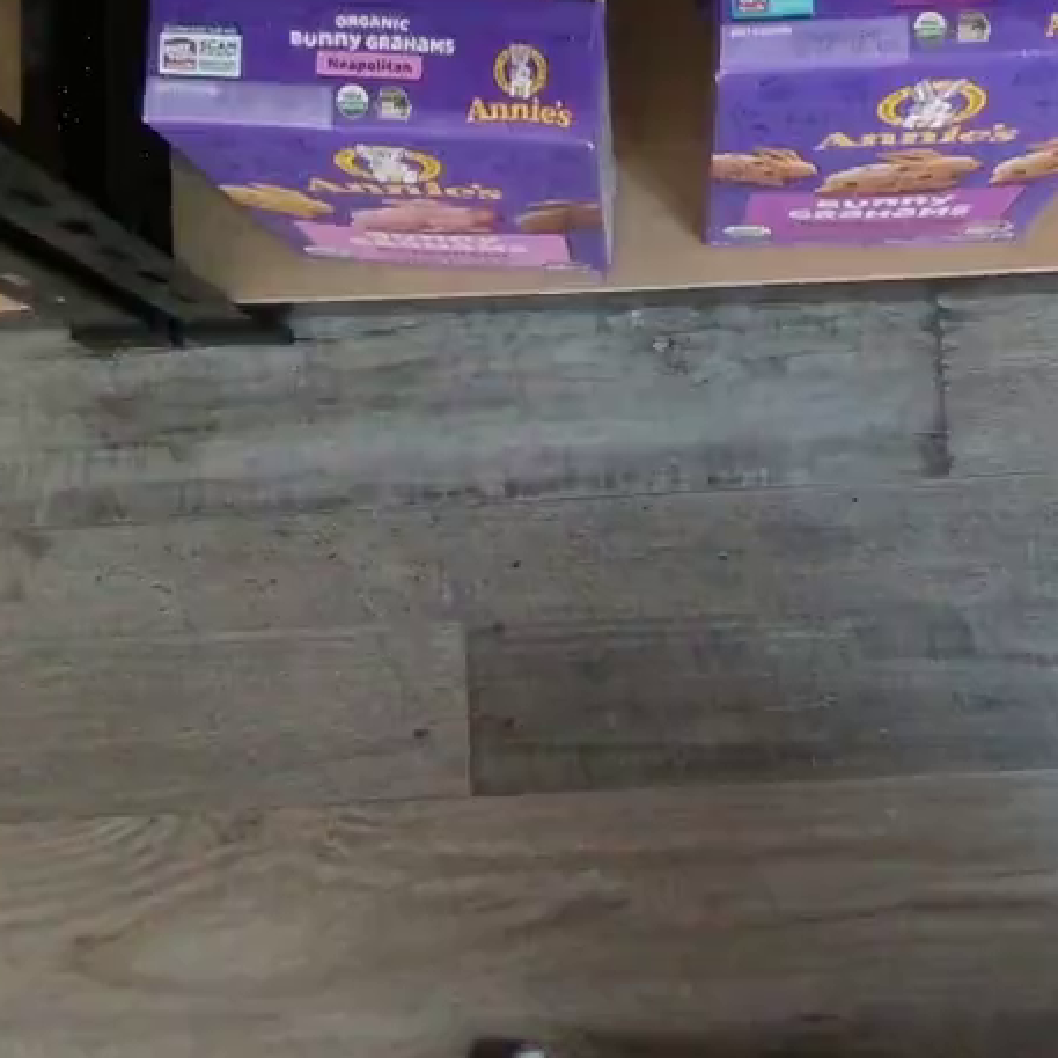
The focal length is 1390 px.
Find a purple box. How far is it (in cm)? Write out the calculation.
Location: (394, 126)
Edge pixels: (147, 108), (610, 138)
Size in pixels = √((610 - 147)² + (138 - 108)²) = 464 px
Physical size ≈ 13.9 cm
Distance from the camera = focal length × physical size / size in pixels = 1390 × 13.9 / 464 = 41.6 cm
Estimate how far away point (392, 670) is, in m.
0.681
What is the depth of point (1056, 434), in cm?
68.0
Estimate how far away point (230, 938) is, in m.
0.675
